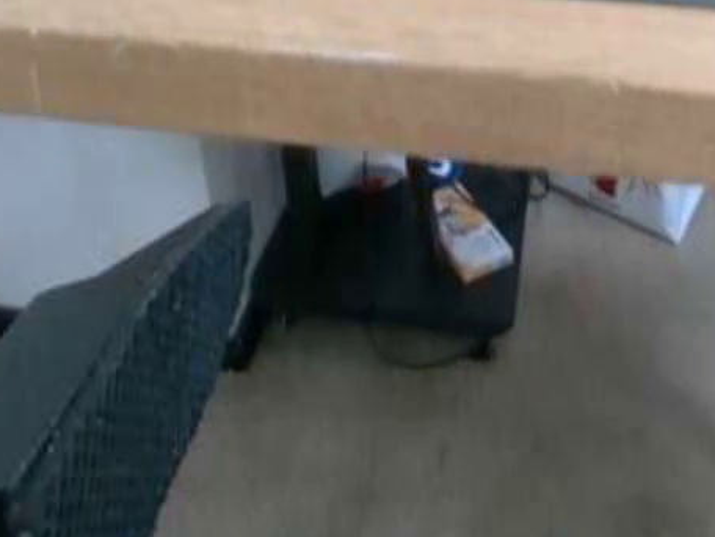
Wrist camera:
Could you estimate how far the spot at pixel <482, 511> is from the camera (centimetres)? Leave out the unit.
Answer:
103
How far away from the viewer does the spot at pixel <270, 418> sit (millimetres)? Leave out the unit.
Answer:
1175
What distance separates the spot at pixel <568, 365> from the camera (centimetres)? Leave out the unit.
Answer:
118
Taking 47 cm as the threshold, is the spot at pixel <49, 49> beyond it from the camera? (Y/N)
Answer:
N
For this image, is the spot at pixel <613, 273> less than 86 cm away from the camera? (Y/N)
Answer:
N
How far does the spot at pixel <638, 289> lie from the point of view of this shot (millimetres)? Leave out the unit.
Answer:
1280
